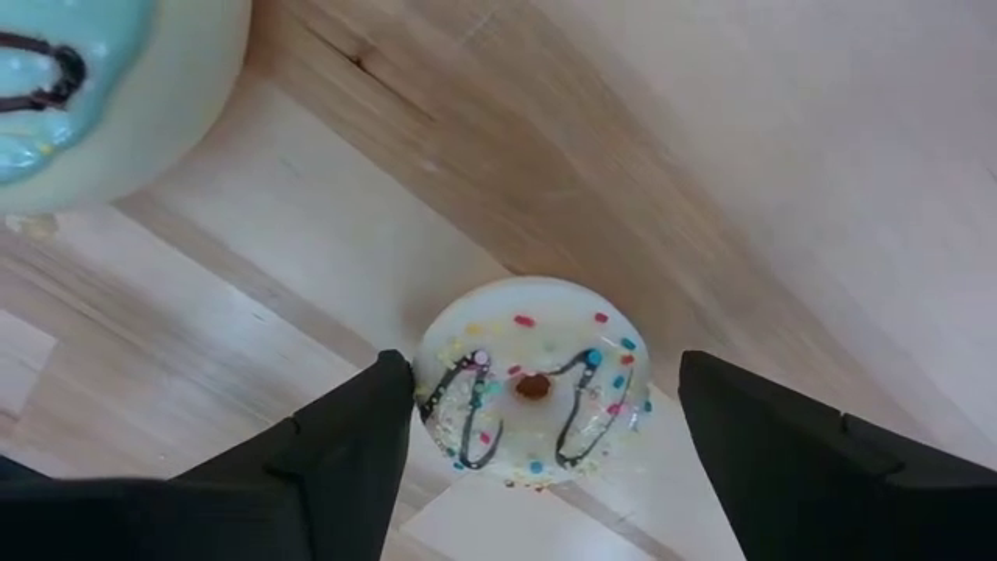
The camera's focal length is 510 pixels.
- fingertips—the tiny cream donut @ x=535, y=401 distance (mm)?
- 8 mm.
